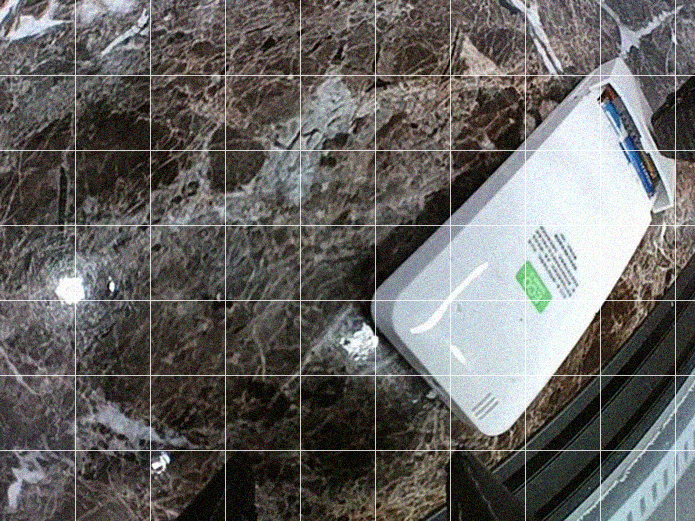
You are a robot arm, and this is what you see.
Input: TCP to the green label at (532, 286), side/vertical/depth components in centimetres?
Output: Right 4.9 cm, up 3.8 cm, forward 2.8 cm.
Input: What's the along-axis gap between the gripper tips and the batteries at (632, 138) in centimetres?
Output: 6.2 cm.
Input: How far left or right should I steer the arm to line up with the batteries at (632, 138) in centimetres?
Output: Right 10.3 cm.
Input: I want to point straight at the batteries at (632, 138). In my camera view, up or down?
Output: Up.
